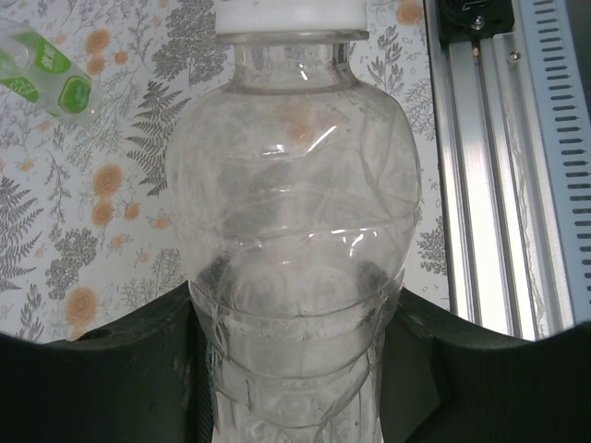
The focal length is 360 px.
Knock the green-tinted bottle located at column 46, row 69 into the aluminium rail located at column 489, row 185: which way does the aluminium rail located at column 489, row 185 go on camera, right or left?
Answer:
right
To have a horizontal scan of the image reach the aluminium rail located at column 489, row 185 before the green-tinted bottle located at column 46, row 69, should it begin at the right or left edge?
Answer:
right
